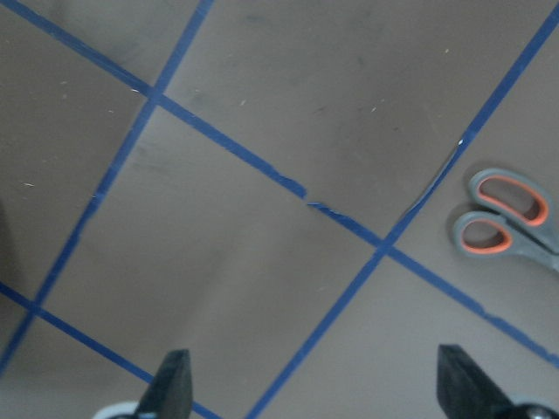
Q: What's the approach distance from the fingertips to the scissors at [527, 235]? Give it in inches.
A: roughly 7.2 inches
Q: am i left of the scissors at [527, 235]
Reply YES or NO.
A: YES
